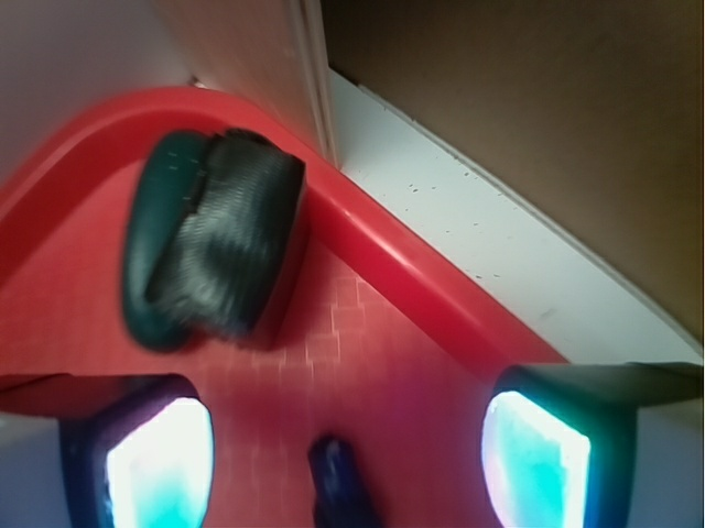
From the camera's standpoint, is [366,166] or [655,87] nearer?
[655,87]

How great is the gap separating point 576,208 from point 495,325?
50 millimetres

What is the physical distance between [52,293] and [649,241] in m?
0.194

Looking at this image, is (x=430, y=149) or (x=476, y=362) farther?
(x=430, y=149)

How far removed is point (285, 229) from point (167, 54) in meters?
0.108

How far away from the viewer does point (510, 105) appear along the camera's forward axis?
0.329ft

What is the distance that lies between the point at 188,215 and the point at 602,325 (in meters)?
0.130

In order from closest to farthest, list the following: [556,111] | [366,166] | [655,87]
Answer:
1. [655,87]
2. [556,111]
3. [366,166]

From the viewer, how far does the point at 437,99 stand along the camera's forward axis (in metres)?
0.120

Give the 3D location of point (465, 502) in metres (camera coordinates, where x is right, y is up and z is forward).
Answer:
(0.037, -0.066, 0.099)

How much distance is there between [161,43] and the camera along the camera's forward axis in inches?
5.07

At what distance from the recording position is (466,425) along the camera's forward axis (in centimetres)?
10.5

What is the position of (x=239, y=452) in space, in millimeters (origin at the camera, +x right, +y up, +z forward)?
(-28, -54, 106)

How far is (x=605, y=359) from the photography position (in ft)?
0.372

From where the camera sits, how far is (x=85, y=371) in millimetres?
114

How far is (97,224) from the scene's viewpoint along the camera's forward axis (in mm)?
129

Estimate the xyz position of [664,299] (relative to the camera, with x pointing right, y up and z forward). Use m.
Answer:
(0.109, -0.010, 0.110)

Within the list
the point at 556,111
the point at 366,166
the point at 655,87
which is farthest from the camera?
the point at 366,166

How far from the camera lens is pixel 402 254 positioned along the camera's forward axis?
0.103 m

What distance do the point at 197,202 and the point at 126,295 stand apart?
0.145 feet

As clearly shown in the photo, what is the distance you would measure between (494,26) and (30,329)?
17.0 cm

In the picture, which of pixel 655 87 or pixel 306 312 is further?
pixel 306 312

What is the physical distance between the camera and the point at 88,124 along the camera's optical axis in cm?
12.2
